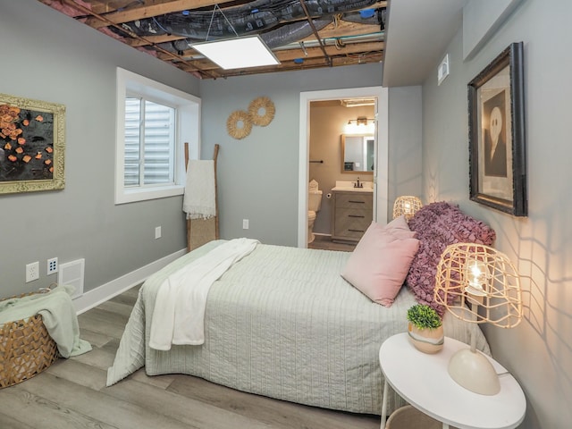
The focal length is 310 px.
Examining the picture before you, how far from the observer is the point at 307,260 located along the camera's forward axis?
7.80 feet

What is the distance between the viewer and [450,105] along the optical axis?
225cm

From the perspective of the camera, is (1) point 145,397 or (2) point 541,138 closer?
(2) point 541,138

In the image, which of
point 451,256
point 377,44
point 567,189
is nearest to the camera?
point 567,189

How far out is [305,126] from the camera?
374 centimetres

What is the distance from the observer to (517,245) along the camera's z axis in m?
1.25

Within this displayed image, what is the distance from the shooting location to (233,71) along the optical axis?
389 centimetres

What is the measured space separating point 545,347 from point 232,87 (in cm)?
395

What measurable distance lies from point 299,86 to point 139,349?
3202mm

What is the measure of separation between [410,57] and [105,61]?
2.66 meters

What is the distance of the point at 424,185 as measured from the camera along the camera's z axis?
3191 millimetres

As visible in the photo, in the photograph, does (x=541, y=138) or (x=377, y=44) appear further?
(x=377, y=44)

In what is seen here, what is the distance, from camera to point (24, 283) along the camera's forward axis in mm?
2264

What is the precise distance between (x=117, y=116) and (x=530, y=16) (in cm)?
308

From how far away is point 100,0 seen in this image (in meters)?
2.42

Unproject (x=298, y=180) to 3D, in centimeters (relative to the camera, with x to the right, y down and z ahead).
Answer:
(16, -42, 381)

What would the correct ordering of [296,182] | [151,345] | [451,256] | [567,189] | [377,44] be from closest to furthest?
[567,189], [451,256], [151,345], [377,44], [296,182]

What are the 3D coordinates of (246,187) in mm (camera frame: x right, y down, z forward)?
(-518, -355, 4047)

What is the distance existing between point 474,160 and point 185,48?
287 cm

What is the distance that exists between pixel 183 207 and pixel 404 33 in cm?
305

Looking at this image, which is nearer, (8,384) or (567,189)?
(567,189)

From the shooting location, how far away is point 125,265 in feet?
10.4

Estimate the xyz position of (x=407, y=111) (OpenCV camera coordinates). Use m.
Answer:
(1.33, -1.13, 3.40)
